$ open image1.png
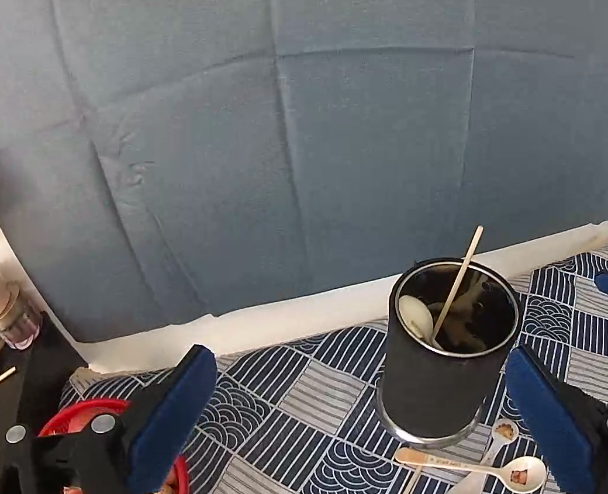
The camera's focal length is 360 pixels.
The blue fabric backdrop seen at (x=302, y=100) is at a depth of 32 cm.
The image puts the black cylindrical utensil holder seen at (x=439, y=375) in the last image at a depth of 23 cm.
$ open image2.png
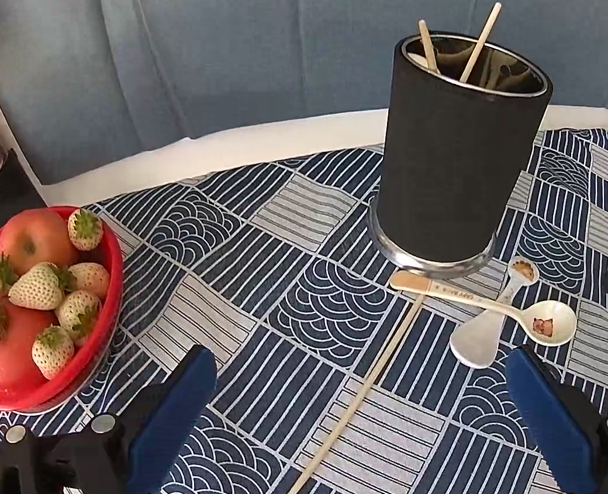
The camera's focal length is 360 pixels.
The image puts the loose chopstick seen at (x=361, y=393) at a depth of 22 cm.
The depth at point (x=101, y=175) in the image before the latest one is 33 cm.
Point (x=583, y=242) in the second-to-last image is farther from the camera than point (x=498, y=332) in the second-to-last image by 23 cm.
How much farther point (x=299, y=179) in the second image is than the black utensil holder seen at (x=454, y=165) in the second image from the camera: 15 cm.
